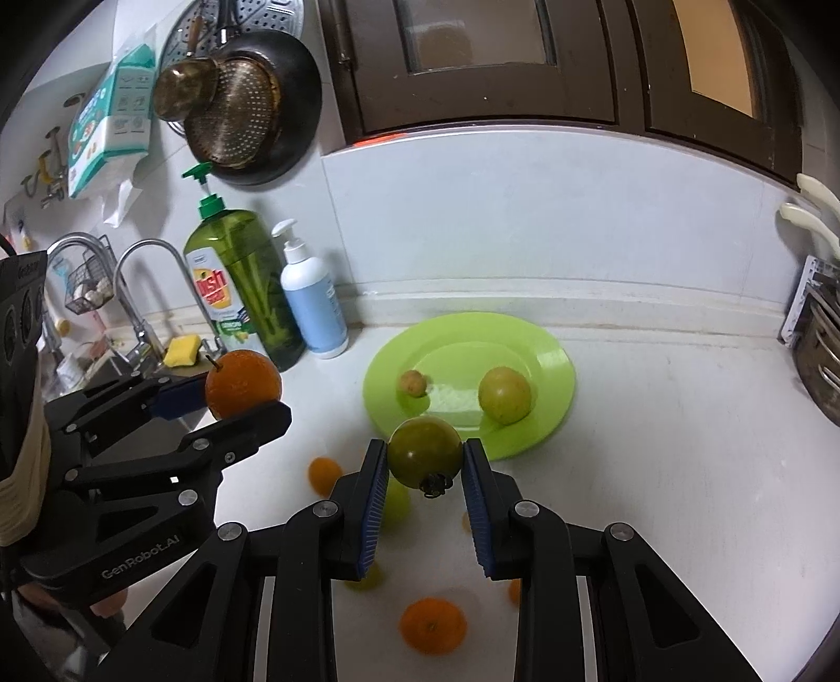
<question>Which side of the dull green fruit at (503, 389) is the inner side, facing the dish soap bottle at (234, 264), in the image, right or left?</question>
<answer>Left</answer>
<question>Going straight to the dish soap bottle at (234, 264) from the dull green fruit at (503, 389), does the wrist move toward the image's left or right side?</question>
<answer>Left</answer>
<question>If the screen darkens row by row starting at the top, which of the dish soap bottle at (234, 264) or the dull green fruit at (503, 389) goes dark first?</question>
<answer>The dish soap bottle</answer>
